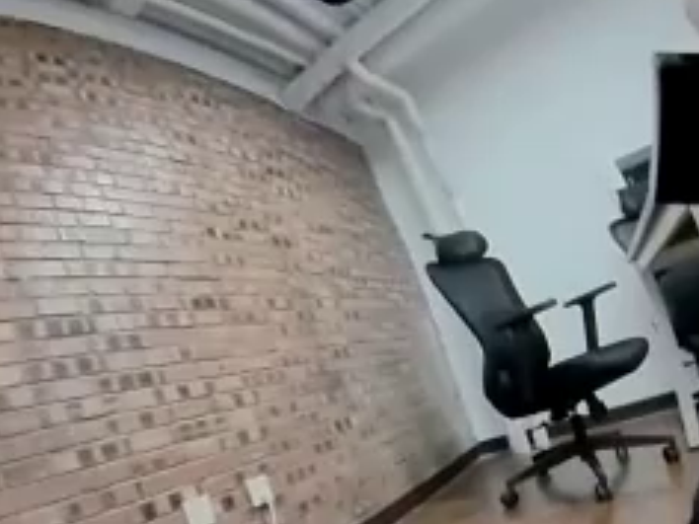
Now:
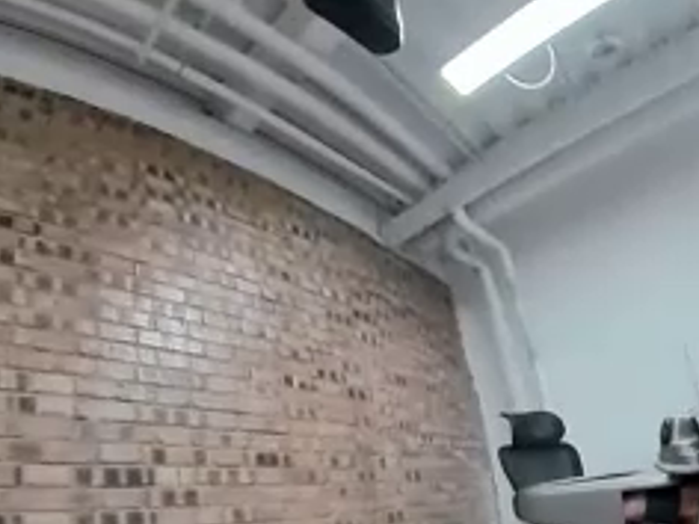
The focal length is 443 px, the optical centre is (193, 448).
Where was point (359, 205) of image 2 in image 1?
[256, 74]
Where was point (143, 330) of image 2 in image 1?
[59, 195]
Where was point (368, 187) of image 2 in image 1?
[261, 55]
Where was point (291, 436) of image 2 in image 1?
[223, 281]
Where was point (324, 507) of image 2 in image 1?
[269, 345]
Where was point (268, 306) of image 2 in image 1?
[179, 167]
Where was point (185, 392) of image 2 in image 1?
[111, 247]
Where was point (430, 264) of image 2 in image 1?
[337, 124]
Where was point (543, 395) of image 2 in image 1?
[463, 222]
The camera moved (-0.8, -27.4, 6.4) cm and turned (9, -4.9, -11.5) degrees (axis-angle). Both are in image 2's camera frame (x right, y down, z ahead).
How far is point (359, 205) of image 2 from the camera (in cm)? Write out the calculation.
In image 1: (256, 74)
Lens distortion: too large to triangulate
Depth: about 227.5 cm
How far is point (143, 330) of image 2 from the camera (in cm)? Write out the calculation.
In image 1: (59, 195)
Lens distortion: too large to triangulate
Depth: about 130.8 cm
